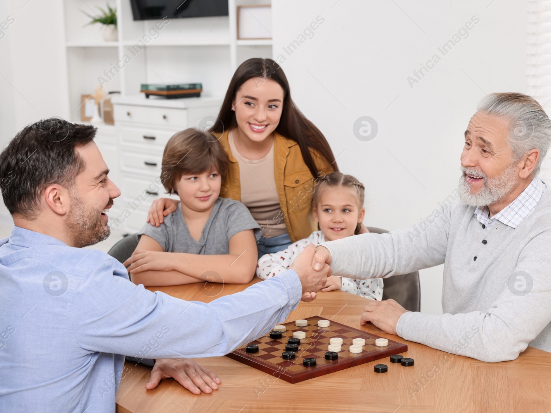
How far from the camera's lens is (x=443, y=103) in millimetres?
3102

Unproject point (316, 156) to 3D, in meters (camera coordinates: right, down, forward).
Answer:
(0.18, -0.22, 2.59)

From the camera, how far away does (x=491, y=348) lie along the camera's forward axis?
1363 millimetres

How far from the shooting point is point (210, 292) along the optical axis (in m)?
2.01

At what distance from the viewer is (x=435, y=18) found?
9.99 feet

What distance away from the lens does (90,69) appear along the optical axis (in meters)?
5.98

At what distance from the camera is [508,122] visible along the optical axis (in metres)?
1.61

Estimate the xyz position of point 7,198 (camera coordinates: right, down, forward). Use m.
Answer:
(-0.56, -0.02, 1.24)

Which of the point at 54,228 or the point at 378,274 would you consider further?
the point at 378,274

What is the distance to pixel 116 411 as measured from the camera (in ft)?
4.24

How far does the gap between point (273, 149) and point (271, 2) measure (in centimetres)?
207

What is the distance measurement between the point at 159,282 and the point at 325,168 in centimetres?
91

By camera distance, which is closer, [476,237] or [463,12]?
[476,237]

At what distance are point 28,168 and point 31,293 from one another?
26 centimetres

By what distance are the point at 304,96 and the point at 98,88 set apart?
288cm

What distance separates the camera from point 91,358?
1201 mm

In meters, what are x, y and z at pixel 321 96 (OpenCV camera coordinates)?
(0.28, -0.67, 3.56)

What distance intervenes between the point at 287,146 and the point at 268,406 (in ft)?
4.93

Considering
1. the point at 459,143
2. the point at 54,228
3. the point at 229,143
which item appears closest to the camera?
the point at 54,228

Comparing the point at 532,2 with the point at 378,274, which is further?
the point at 532,2

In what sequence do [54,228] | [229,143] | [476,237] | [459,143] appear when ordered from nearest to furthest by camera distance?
[54,228] < [476,237] < [229,143] < [459,143]

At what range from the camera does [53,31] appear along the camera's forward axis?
575 centimetres

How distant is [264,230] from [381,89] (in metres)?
1.26
